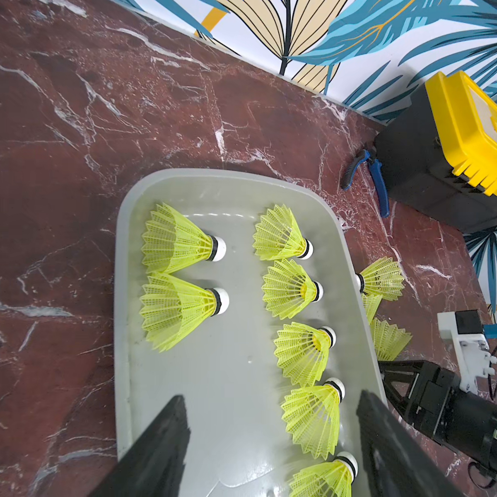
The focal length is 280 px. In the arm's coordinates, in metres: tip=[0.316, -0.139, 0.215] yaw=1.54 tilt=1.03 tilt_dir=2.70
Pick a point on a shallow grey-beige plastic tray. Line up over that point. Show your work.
Shallow grey-beige plastic tray: at (244, 458)
Going straight down, the gripper lands at: (148, 392)
Offset right in the image ~ 0.099 m
Offset up in the image ~ -0.055 m
Image right, in the arm's axes = (cos(yaw), sin(yaw)) = (cos(1.54), sin(1.54)) = (0.031, 1.000)
Image up, in the arm's axes = (-sin(yaw), cos(yaw)) = (-1.000, 0.031)
Move = offset right * image right + offset up * image up = 0.099 * (0.031, 1.000) + (-0.055) * (-1.000, 0.031) = (0.058, 0.097) m
Goal = tip + move = (0.316, -0.139) + (0.058, 0.097) = (0.374, -0.042) m
Length of the move = sqrt(0.058**2 + 0.097**2) = 0.113 m
Lined up already (within 0.02 m)? 0.113 >= 0.02, so no
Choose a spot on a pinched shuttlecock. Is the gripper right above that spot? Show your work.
Pinched shuttlecock: at (311, 406)
Going straight down, the gripper lands at: (148, 392)
Offset right in the image ~ 0.163 m
Offset up in the image ~ -0.014 m
Image right, in the arm's axes = (cos(yaw), sin(yaw)) = (cos(1.54), sin(1.54)) = (0.031, 1.000)
Image up, in the arm's axes = (-sin(yaw), cos(yaw)) = (-1.000, 0.031)
Move = offset right * image right + offset up * image up = 0.163 * (0.031, 1.000) + (-0.014) * (-1.000, 0.031) = (0.019, 0.163) m
Goal = tip + move = (0.316, -0.139) + (0.019, 0.163) = (0.335, 0.024) m
Length of the move = sqrt(0.019**2 + 0.163**2) = 0.164 m
Lined up (within 0.02 m)? 0.164 >= 0.02, so no
